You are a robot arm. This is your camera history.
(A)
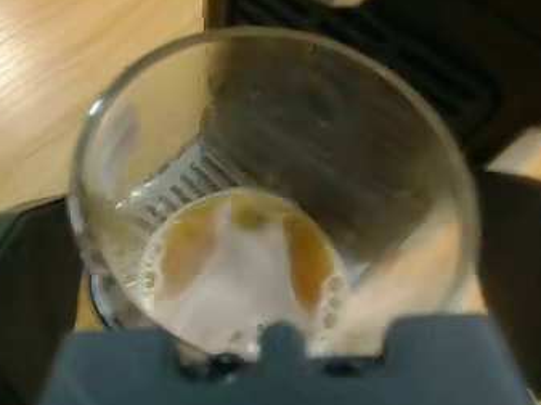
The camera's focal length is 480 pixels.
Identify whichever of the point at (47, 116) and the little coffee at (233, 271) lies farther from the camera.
Looks like the point at (47, 116).

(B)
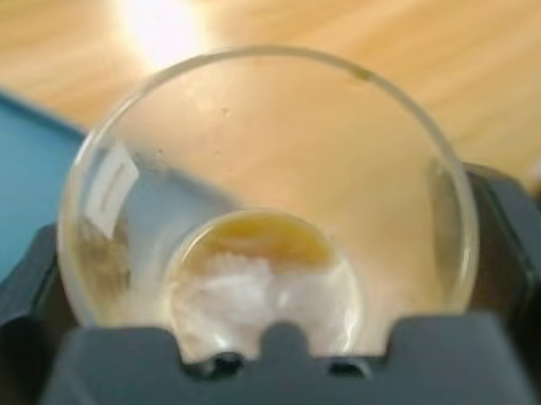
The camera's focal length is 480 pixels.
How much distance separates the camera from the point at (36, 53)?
The point at (36, 53) sits about 11.7 in away.

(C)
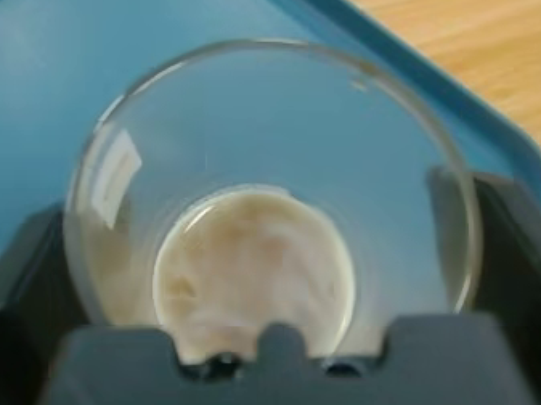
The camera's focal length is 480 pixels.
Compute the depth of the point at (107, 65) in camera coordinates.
That's 7.4 in.

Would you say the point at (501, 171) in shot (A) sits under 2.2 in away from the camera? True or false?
false

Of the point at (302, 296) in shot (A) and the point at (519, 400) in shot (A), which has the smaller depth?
The nearer one is the point at (519, 400) in shot (A).

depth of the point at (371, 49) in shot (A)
Depth: 4.3 in.

